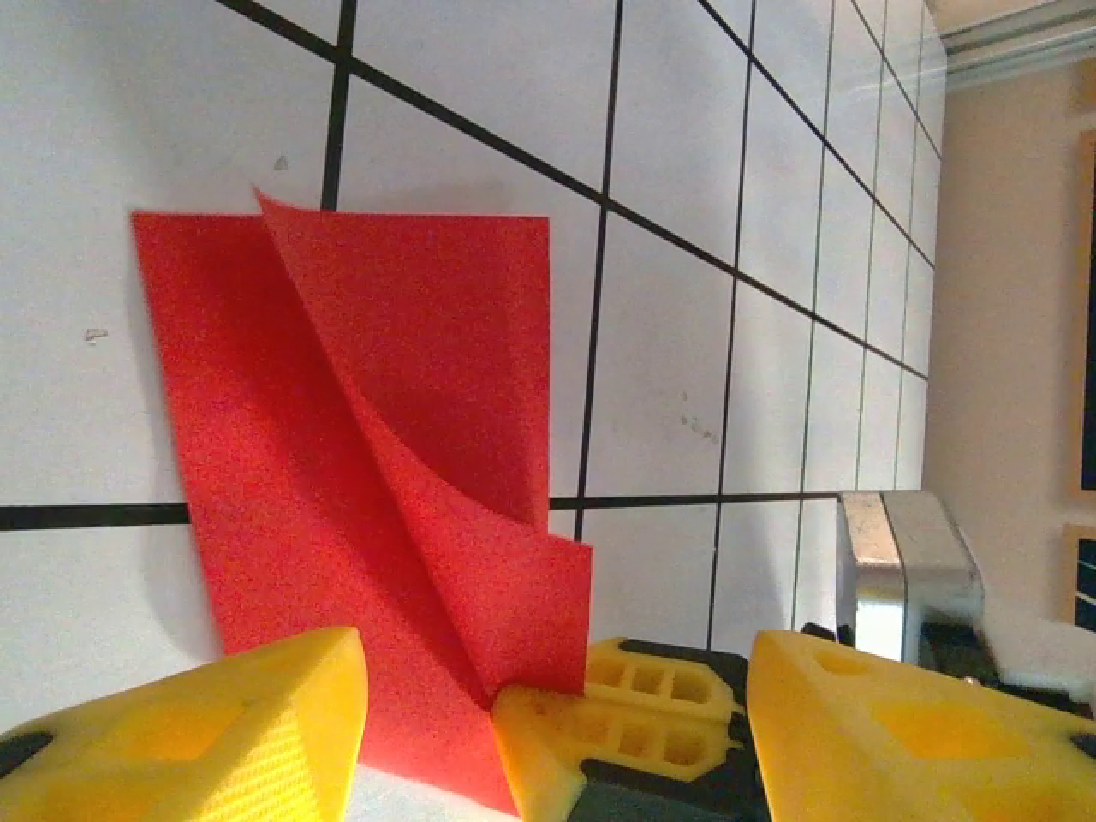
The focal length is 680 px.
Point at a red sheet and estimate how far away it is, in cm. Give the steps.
Position in the image: (355, 358)
Opposite edges: (339, 215), (410, 777)
Span in the image = √((410 − 339)² + (777 − 215)²) = 566 px
Real span ≈ 13.9 cm
Distance from the camera = focal length × real span / span in the image = 680 × 13.9 / 566 = 16.7 cm
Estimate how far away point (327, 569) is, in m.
0.151
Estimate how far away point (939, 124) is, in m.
0.602
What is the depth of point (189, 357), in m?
0.127
